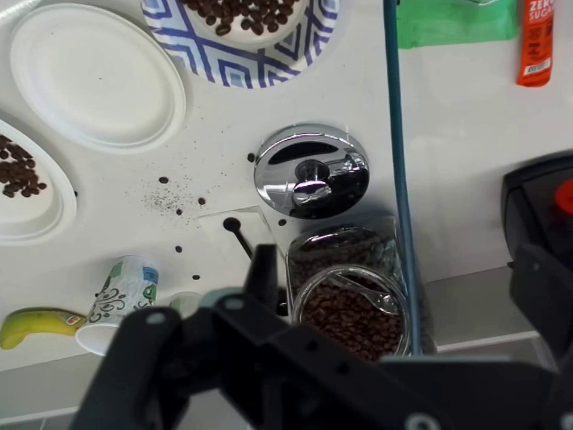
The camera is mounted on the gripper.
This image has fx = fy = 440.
(1) How far would I have to move to get from the blue-and-white patterned bowl at [251, 65] to the silver metal spoon at [384, 301] in a straight line, in millimeters? Tell me briefly.
Solution: Somewhere around 289 mm.
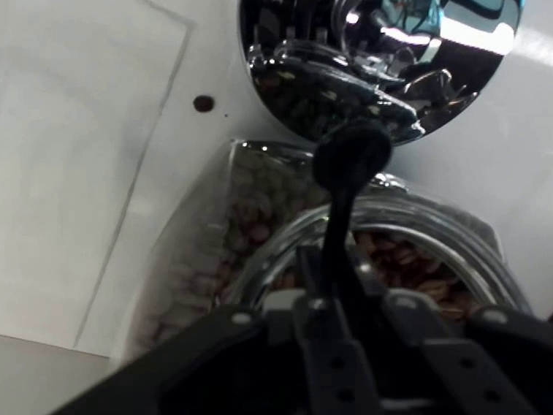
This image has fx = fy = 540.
(2) How far would I have to move to get from the dark spoon at [352, 156] to the spot at [281, 128] in a straight line, in millimeters? Tell me briefly.
Solution: Somewhere around 153 mm.
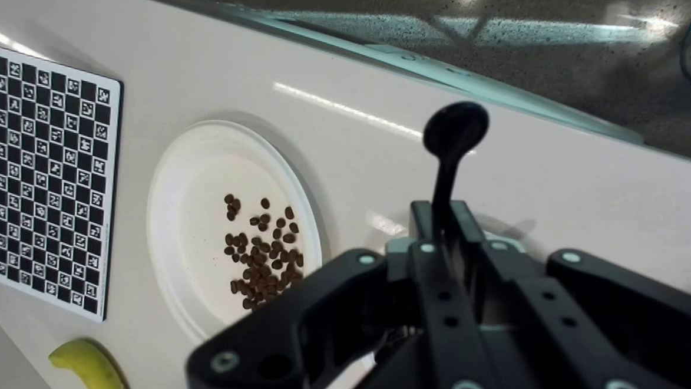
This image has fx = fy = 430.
(3) How far would I have to move to get from the large white plate at [197, 223] to the spot at [31, 115] in a straight line, in millimeters? Tell me briefly.
Solution: Somewhere around 279 mm.
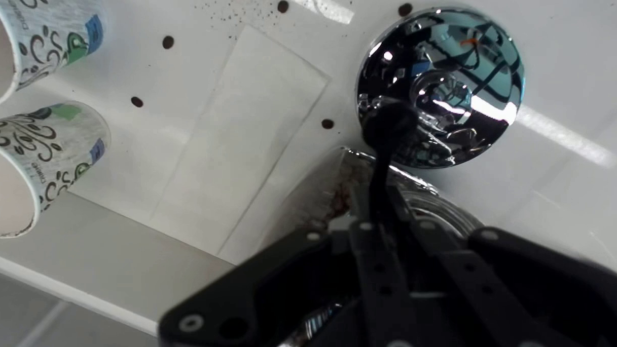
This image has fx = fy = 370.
(4) How far would I have to move to get from the dark spoon at [389, 127] to the spot at [247, 166] in a straight line, in millimeters? Tell me briefly.
Solution: Somewhere around 238 mm.
